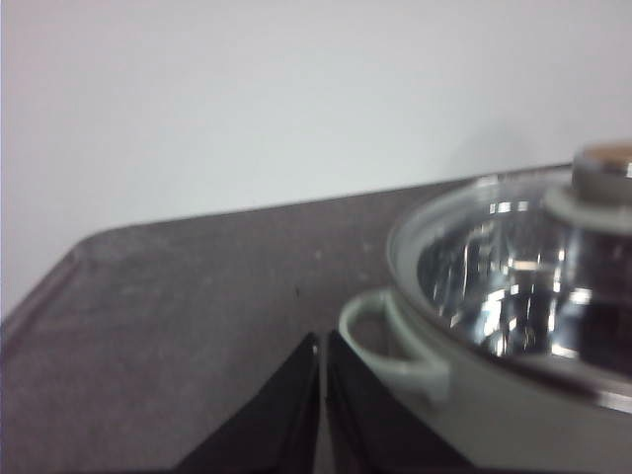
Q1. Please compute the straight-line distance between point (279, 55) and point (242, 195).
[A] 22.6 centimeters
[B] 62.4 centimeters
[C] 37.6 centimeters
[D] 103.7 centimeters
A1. [A]

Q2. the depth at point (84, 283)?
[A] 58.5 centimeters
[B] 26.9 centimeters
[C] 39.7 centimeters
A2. [A]

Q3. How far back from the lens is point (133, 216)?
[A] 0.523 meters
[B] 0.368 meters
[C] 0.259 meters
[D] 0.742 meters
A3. [D]

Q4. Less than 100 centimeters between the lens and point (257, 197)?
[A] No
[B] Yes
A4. [B]

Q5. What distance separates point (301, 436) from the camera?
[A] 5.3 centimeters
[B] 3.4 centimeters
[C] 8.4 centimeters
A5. [C]

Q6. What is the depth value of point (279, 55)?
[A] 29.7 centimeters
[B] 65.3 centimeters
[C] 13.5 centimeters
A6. [B]

